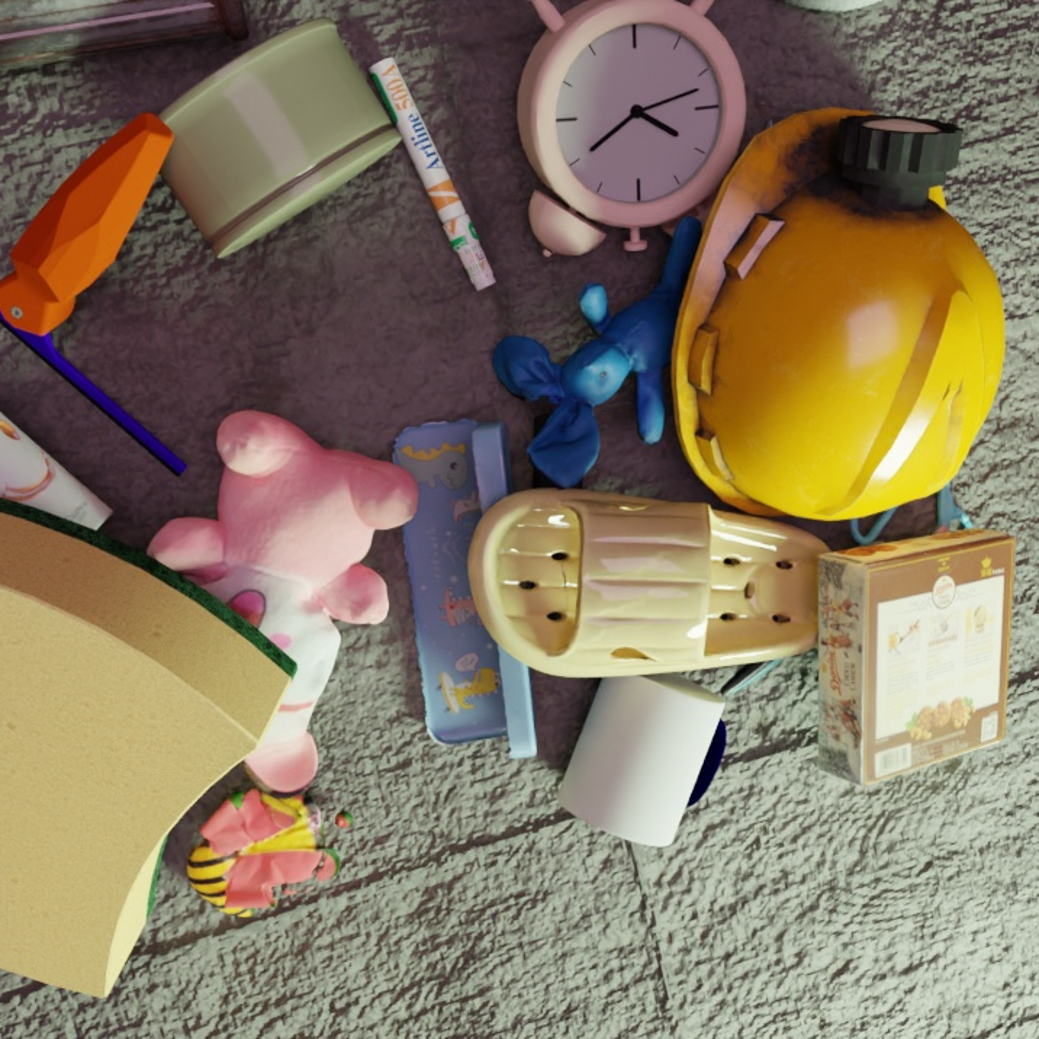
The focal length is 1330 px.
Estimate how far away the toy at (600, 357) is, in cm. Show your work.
Edge pixels: (493, 370), (702, 230)
Actual size across the line of sight ≈ 15.2 cm
Apparent size = √((702 - 493)² + (370 - 230)²) = 252 px
Depth = focal length × actual size / apparent size = 1330 × 15.2 / 252 = 80.2 cm
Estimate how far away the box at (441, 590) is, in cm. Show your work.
Edge pixels: (447, 421), (479, 740)
Actual size across the line of sight ≈ 19.9 cm
Apparent size = √((479 - 447)² + (740 - 421)²) = 321 px
Depth = focal length × actual size / apparent size = 1330 × 19.9 / 321 = 82.5 cm
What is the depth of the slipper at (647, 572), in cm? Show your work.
Edge pixels: (469, 583), (818, 583)
Actual size across the line of sight ≈ 20.9 cm
Apparent size = 818 - 469 = 349 px
Depth = focal length × actual size / apparent size = 1330 × 20.9 / 349 = 79.6 cm
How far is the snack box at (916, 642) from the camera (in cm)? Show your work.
Edge pixels: (914, 537), (914, 769)
Actual size across the line of sight ≈ 15.1 cm
Apparent size = 769 - 537 = 232 px
Depth = focal length × actual size / apparent size = 1330 × 15.1 / 232 = 86.6 cm
